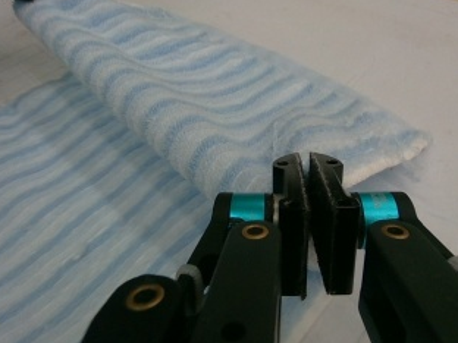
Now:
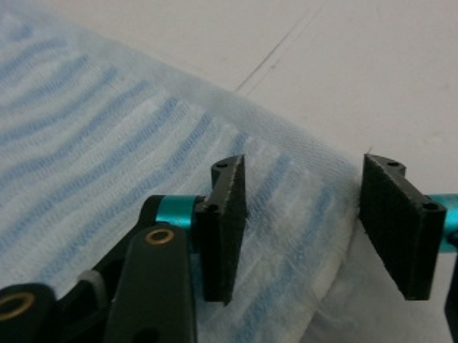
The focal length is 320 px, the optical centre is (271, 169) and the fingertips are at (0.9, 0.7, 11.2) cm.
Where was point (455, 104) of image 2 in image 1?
[455, 143]
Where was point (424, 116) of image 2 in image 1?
[432, 149]
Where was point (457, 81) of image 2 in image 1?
[457, 128]
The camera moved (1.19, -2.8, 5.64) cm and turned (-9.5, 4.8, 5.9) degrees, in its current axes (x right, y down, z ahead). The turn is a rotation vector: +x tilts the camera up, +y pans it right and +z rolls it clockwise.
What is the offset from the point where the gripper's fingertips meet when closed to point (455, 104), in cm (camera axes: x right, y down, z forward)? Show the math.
Same point in image 1: (455, 143)
Lens distortion: small
Corrected for the turn = (455, 143) rotated by (9.5, -4.8, -5.9) degrees = (420, 73)
Disparity in x = 420 - 455 = -35 px
Pixels from centre = 420 - 271 = 149 px
Depth = (focal length * move right - pixels from centre * move ahead) / disparity = (320 * 1.19 - 149 * 5.64) / (-35) = (380.8 - 840.36) / (-35) = -459.56 / (-35) = 13.1 cm
Right of the camera = (x - centre x) * depth / focal length = (455 - 271) * 13.1 / 320 = 7.5 cm
Down from the camera = (y - centre y) * depth / focal length = (104 - 169) * 13.1 / 320 = -2.7 cm
From the fingertips = (right, down, depth) - fingertips = (7.5, -2.7, 13.1) - (0.9, 0.7, 11.2) = (6.6, -3.4, 1.9) cm
Between the fingers? no
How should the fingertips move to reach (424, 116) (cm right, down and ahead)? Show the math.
Same point in image 1: (432, 149)
Lens distortion: small
Corrected for the turn = (432, 149) rotated by (9.5, -4.8, -5.9) degrees = (398, 81)
Disparity in y = 81 - 116 = -35 px
Pixels from centre = 81 - 169 = -88 px
Depth = (focal length * move down - pixels from centre * move ahead) / disparity = (320 * (-2.8) - (-88) * 5.64) / (-35) = (-896 - (-496.32)) / (-35) = -399.68 / (-35) = 11.4 cm
Right of the camera = (x - centre x) * depth / focal length = (424 - 271) * 11.4 / 320 = 5.5 cm
Down from the camera = (y - centre y) * depth / focal length = (116 - 169) * 11.4 / 320 = -1.9 cm
From the fingertips = (right, down, depth) - fingertips = (5.5, -1.9, 11.4) - (0.9, 0.7, 11.2) = (4.6, -2.6, 0.2) cm
Between the fingers? no
